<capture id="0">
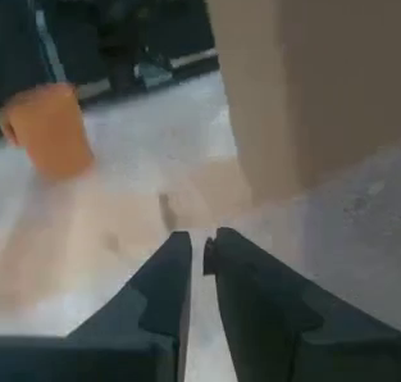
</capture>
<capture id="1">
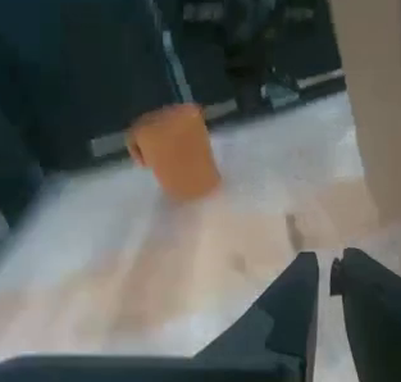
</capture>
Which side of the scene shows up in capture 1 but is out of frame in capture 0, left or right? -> left
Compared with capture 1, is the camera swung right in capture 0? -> yes
